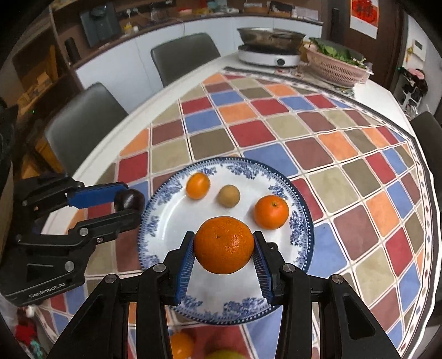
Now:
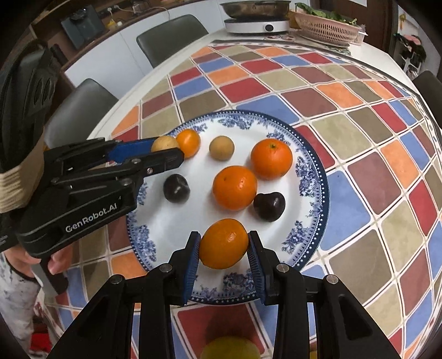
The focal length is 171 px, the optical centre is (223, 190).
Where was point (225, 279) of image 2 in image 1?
[225, 306]
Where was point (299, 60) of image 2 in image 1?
[305, 104]
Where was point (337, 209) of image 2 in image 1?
[319, 256]
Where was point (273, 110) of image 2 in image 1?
[277, 160]
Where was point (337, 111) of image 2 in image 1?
[333, 164]
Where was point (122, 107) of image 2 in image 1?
[131, 126]
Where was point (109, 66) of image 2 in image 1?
[120, 73]
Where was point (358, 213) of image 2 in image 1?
[337, 259]
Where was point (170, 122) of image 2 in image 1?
[180, 156]
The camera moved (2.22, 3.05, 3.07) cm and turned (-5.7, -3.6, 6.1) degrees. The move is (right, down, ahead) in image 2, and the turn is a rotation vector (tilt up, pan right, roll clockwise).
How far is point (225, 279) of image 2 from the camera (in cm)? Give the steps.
In image 1: (225, 306)
Lens distortion: too large to triangulate
Depth ≈ 13.0 cm
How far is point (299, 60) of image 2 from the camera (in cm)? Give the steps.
In image 1: (305, 104)
Lens distortion: too large to triangulate
Depth ≈ 27.1 cm
